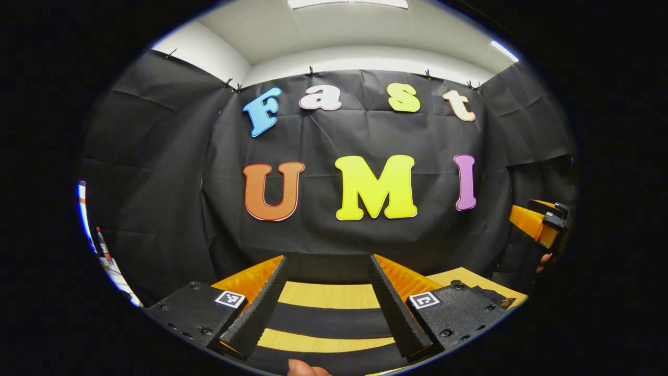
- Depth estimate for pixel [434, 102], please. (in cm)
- 70.2cm.
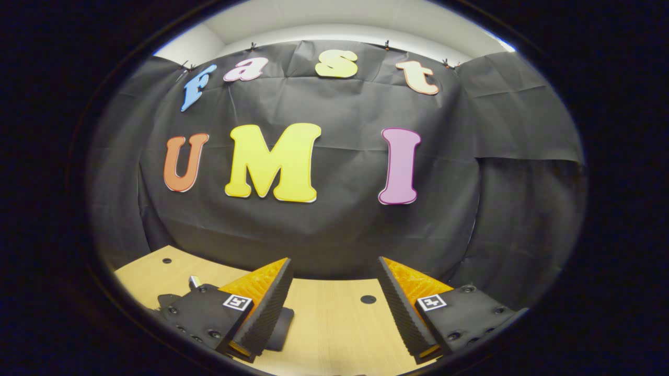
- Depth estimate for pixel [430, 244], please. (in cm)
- 66.0cm.
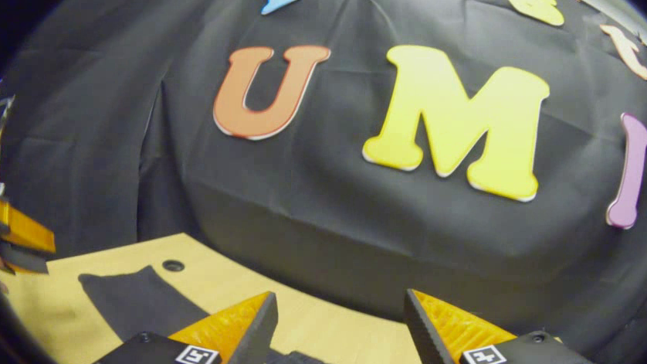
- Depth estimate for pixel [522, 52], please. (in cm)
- 37.4cm.
